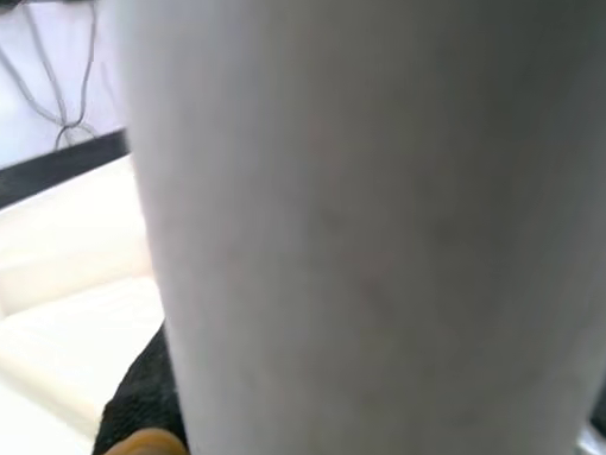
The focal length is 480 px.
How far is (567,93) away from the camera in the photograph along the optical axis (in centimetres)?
4.7

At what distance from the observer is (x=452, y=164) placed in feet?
0.16

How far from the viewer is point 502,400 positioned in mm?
62

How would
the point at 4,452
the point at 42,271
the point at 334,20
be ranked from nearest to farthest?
the point at 334,20 < the point at 4,452 < the point at 42,271

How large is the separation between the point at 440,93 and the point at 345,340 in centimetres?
3.0

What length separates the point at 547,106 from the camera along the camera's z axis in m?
0.05

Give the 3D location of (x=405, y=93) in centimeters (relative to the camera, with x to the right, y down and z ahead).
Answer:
(1.0, -1.3, 4.8)

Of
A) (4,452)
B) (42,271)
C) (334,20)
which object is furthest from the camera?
(42,271)

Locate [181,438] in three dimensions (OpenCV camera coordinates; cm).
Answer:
(-1.7, 3.0, 6.8)

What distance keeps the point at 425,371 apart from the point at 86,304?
0.24 meters

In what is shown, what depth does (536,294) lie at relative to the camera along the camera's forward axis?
5.6cm

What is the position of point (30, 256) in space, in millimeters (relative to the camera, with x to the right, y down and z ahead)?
(-159, 17, 273)

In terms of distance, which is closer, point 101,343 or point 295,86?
point 295,86

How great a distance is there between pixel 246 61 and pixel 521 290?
0.04m

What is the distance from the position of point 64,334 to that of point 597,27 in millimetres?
257

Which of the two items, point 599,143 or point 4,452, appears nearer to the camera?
point 599,143

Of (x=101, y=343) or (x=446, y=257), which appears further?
(x=101, y=343)

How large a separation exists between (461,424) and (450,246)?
2.6 cm

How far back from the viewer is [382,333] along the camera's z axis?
0.06m

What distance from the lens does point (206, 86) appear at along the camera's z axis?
0.05 meters

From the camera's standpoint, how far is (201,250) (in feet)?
0.19

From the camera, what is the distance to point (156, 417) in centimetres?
6.6
